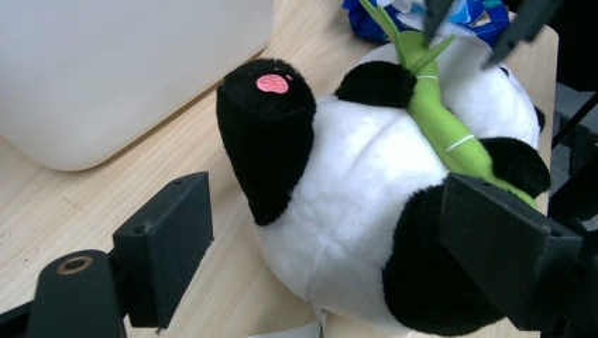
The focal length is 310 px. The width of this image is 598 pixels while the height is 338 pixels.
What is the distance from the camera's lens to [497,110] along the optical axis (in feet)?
0.528

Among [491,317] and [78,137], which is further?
[78,137]

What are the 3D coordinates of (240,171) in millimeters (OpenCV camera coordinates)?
(-28, 1, 146)

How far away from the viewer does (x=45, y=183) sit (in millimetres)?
222

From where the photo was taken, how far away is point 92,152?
21.2 centimetres

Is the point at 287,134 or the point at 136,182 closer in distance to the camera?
the point at 287,134

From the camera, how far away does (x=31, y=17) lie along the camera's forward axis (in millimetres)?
139

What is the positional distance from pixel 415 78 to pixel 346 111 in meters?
0.042

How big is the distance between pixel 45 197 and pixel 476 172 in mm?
273

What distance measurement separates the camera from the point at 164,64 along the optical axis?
8.60 inches

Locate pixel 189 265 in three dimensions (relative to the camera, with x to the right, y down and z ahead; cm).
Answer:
(-3.0, 2.6, 8.4)

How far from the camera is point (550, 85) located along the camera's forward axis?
36.0cm

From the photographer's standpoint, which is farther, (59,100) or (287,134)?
(59,100)

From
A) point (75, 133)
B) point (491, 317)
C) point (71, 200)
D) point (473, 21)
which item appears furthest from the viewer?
point (473, 21)

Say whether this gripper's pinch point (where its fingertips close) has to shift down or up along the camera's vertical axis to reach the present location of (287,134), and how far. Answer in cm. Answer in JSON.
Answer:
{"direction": "up", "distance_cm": 2.3}

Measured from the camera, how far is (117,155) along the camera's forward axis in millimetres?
241

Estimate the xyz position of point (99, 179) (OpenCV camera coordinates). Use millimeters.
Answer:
(-150, 8, 229)

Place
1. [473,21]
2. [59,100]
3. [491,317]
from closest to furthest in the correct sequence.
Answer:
[491,317] → [59,100] → [473,21]

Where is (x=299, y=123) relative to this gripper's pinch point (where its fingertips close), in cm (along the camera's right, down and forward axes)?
(-0.9, -2.8, 2.1)

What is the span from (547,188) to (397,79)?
85 mm

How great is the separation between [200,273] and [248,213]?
53 mm

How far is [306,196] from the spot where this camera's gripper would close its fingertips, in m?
0.031

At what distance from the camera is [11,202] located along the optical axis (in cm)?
21.2

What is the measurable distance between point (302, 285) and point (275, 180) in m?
0.055

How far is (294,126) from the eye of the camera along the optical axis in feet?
0.437

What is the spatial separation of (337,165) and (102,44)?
0.493 feet

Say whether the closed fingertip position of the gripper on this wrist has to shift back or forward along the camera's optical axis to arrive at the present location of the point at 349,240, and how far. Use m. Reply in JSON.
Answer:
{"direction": "forward", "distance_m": 0.022}
